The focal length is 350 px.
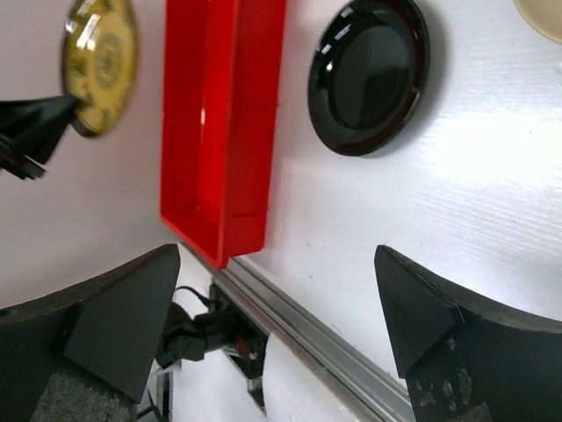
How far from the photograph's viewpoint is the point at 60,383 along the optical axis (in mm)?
73

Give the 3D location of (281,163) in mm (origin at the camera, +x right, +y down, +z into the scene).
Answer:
(-10, -60, 463)

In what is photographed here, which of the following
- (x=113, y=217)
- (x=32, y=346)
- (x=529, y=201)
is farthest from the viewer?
(x=113, y=217)

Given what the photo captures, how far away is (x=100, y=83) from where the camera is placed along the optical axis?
0.344 meters

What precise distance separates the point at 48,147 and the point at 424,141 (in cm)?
37.7

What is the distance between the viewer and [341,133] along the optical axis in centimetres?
35.5

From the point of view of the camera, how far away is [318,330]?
415 mm

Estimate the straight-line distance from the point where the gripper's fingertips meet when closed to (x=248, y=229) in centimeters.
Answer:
33.0

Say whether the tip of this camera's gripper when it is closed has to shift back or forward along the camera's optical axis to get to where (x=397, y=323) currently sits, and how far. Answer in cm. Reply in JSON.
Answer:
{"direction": "back", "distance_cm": 3.0}

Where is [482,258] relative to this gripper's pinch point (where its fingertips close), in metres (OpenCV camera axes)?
(0.150, 0.018, 0.106)

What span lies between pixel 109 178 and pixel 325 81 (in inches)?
20.44

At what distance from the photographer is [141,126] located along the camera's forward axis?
2.296 feet

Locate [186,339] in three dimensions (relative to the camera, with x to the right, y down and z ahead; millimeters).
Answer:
(-149, 191, 500)

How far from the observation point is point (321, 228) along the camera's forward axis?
0.402m

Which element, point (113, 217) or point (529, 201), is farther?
point (113, 217)

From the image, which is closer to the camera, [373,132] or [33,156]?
[373,132]

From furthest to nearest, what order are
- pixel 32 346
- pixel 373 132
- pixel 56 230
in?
pixel 56 230, pixel 373 132, pixel 32 346

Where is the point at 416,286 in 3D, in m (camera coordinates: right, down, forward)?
(0.037, 0.023, 0.100)

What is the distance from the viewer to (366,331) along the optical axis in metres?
0.352

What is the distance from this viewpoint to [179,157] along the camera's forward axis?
0.662 metres

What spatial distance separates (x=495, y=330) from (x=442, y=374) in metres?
0.028

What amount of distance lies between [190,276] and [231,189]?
0.393m

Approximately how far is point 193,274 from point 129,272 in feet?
2.195

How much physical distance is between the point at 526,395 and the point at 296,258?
15.31 inches

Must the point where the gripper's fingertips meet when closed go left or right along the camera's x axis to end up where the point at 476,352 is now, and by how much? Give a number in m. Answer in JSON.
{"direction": "right", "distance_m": 0.044}

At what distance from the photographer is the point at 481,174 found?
0.830 feet

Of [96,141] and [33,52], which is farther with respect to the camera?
[96,141]
